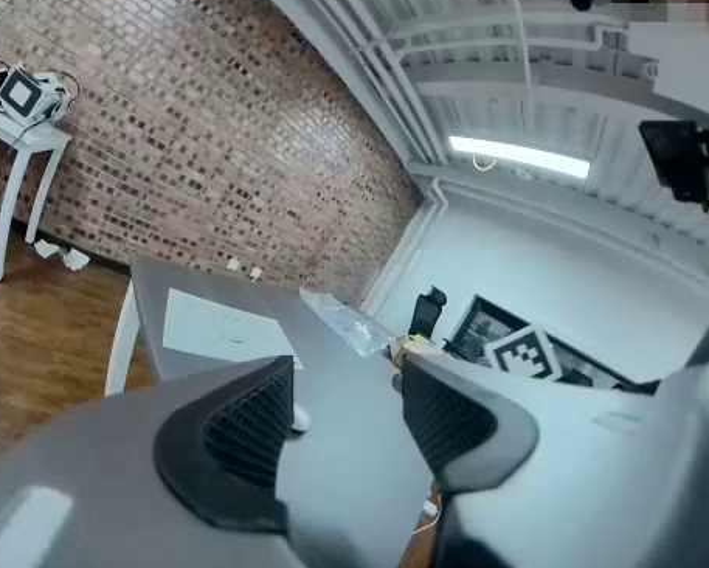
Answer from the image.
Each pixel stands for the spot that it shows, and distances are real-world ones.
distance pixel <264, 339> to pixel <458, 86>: 2.34 meters
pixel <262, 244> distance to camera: 2.06 meters
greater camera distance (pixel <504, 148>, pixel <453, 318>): Pixel <453, 318>
